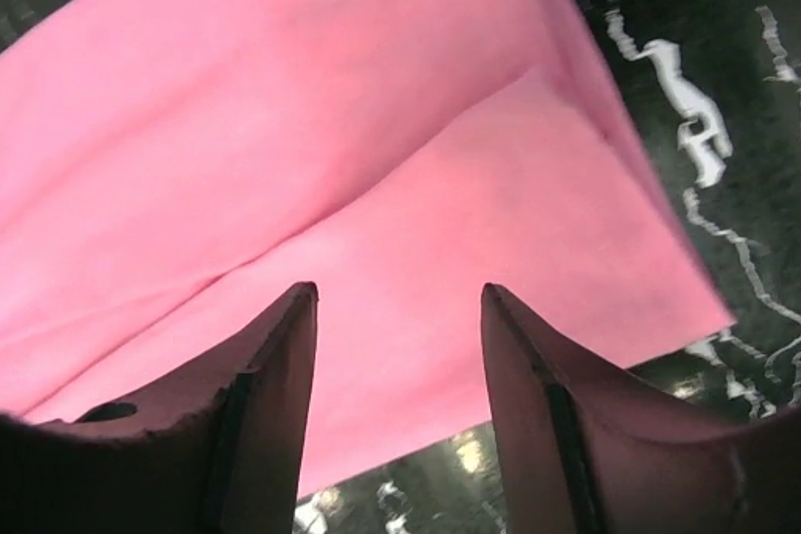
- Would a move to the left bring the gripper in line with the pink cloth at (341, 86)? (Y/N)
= Y.
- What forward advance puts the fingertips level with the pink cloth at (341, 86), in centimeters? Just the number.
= 10.1
